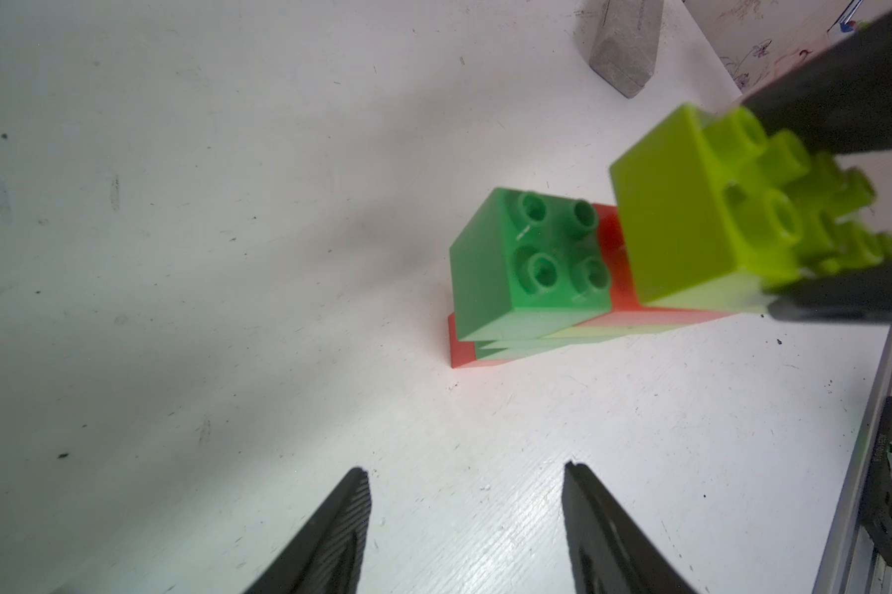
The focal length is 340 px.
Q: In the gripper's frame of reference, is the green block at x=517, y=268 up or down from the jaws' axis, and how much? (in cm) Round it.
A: up by 6
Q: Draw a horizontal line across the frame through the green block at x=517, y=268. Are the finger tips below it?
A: yes
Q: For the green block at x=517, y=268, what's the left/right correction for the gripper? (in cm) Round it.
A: right by 1
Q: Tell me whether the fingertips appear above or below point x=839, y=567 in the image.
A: above
